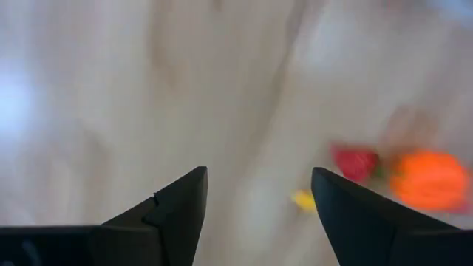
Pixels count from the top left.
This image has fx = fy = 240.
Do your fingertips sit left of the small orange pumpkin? Yes.
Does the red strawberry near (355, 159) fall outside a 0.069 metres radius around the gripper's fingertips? Yes.
